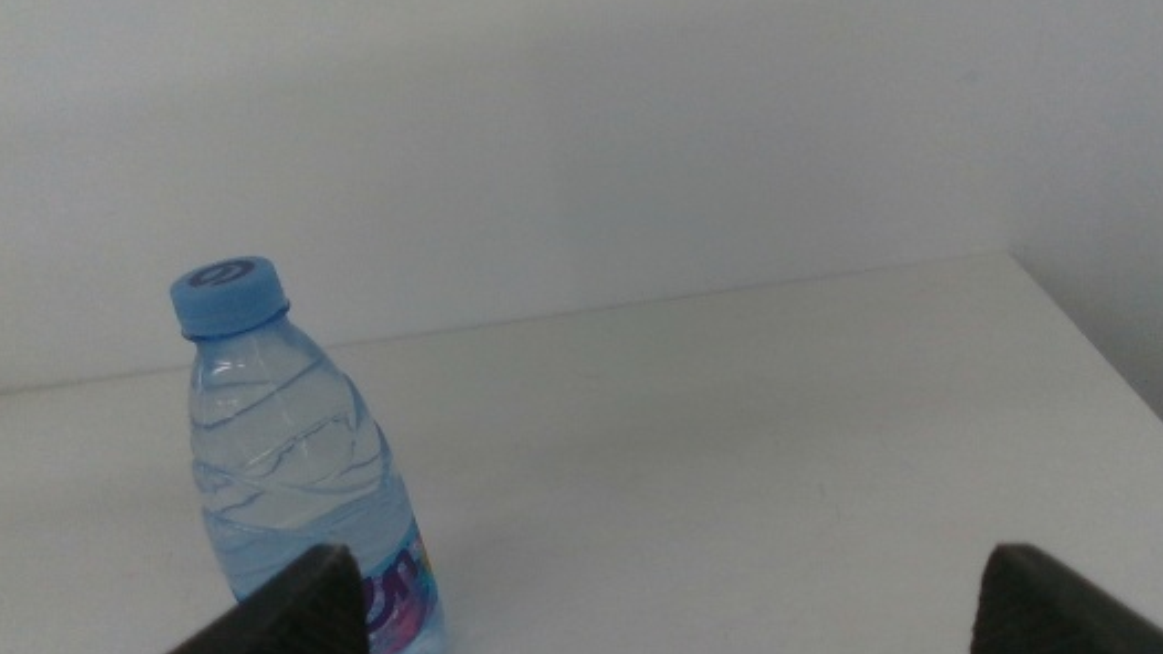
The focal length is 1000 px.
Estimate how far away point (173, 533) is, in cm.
48.5
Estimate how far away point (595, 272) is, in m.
0.630
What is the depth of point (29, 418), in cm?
63.6
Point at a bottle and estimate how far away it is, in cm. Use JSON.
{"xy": [299, 484], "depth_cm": 31.6}
